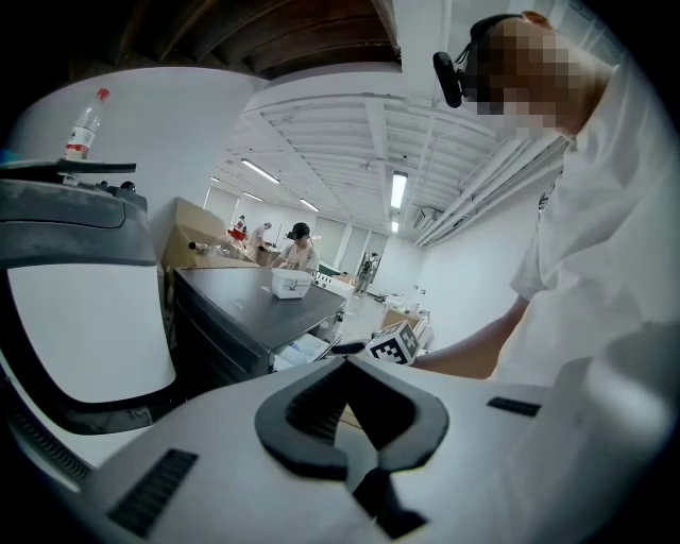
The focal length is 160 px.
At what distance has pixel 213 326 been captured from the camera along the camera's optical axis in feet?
1.132

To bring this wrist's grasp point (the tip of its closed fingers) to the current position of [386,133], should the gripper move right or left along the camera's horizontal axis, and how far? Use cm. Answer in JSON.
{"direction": "right", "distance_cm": 51.0}

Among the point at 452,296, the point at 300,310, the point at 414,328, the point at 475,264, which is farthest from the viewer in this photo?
the point at 414,328

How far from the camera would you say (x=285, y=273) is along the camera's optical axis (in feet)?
1.764

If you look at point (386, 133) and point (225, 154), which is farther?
point (225, 154)

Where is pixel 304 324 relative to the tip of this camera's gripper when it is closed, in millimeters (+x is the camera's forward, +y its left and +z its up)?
(333, 117, -94)

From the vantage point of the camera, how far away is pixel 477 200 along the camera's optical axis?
1.494 meters

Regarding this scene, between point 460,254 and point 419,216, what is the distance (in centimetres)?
136.5

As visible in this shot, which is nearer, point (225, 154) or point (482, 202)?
point (482, 202)

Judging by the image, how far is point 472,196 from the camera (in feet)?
5.249

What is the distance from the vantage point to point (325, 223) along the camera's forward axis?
481.6 centimetres

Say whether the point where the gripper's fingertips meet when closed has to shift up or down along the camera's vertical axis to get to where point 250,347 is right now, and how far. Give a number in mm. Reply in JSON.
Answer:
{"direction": "down", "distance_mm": 110}

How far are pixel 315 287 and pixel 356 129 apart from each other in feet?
6.876

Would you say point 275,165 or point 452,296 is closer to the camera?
point 452,296

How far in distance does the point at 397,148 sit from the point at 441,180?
32.67 inches

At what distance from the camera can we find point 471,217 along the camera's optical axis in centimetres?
203.8

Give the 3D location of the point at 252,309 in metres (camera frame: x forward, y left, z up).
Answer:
(0.412, 0.253, -0.103)

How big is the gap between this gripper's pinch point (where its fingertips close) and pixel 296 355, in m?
0.340

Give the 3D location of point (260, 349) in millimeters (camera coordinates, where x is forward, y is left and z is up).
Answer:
(295, 169, -158)

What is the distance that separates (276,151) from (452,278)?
4053 millimetres

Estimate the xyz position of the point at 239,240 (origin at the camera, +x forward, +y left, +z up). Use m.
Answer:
(0.972, 0.698, 0.223)

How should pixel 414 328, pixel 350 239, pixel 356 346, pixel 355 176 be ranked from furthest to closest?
1. pixel 350 239
2. pixel 355 176
3. pixel 414 328
4. pixel 356 346

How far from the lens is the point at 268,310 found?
444 mm

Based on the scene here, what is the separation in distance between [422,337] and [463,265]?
4.394 feet

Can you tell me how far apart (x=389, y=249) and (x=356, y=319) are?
2.187m

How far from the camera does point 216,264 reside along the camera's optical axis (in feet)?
2.170

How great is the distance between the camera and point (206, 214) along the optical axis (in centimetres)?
105.9
